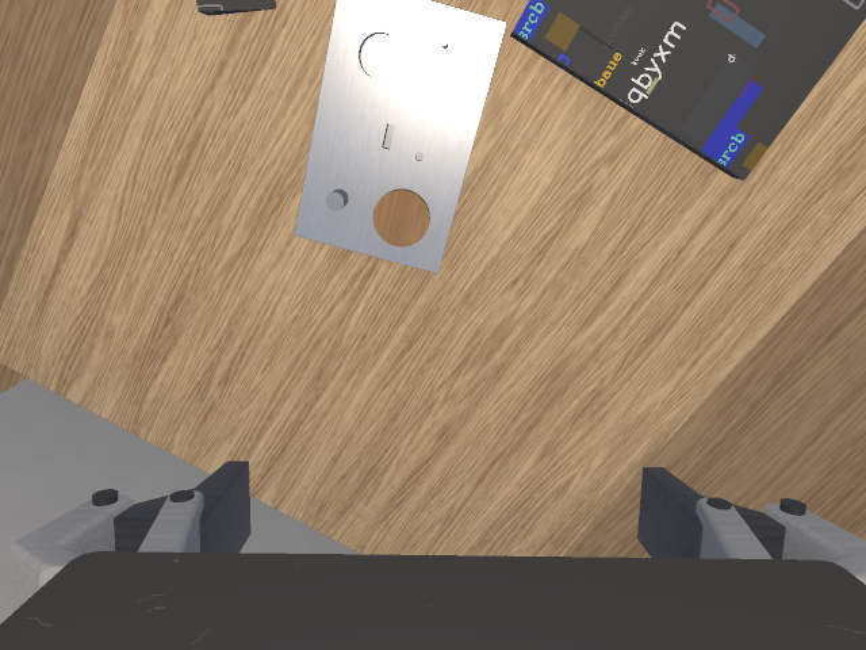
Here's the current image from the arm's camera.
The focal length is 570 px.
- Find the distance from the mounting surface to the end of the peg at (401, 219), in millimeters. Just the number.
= 8
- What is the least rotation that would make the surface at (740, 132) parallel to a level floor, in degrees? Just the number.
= 0
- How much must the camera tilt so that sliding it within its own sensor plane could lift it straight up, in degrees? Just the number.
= 70
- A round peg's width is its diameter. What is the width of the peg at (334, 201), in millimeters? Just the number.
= 15
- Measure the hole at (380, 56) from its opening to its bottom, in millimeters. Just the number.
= 10
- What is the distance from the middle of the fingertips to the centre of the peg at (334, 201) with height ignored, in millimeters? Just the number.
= 99
